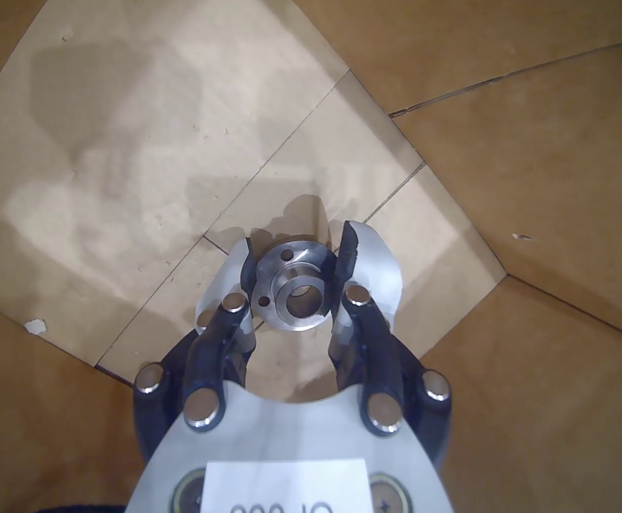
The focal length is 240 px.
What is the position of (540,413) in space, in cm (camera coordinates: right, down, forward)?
(11.4, 7.8, 11.7)

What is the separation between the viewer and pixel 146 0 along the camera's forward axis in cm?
8.1

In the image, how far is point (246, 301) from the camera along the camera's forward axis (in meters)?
0.088

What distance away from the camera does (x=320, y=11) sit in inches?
3.41

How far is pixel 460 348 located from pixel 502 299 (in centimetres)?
4.4

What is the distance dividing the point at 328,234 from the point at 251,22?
0.104 meters

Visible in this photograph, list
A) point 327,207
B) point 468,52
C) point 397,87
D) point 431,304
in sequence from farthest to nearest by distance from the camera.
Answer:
point 431,304 → point 327,207 → point 397,87 → point 468,52

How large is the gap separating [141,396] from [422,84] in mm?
134

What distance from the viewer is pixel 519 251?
13.2cm

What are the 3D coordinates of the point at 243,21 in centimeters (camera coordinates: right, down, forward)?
(-2.8, -9.9, 9.2)

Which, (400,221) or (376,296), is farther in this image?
(400,221)

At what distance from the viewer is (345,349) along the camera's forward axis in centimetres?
8.7

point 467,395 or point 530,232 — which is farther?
point 467,395

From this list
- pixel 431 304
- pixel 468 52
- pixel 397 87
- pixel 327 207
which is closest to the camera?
pixel 468 52

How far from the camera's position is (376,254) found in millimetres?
103

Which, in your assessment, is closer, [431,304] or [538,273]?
[538,273]

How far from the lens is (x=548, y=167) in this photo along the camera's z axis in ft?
0.242

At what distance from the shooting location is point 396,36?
0.241 feet

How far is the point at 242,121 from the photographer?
0.107m

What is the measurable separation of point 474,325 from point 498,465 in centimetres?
7.9

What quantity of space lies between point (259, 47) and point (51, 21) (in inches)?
3.42

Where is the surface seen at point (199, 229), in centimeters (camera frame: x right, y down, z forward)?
(-5.8, -1.3, 12.1)
